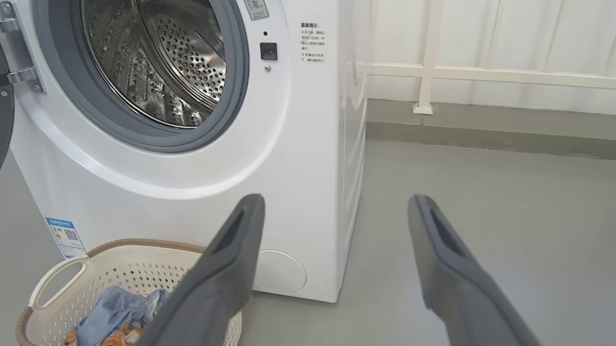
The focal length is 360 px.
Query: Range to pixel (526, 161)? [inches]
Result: 43.5
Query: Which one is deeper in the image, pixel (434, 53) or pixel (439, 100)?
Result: pixel (439, 100)
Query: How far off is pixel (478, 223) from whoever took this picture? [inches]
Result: 34.0
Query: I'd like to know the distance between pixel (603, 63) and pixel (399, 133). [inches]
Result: 27.1
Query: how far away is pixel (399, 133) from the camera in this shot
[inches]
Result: 49.2
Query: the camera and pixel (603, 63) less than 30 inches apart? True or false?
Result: false
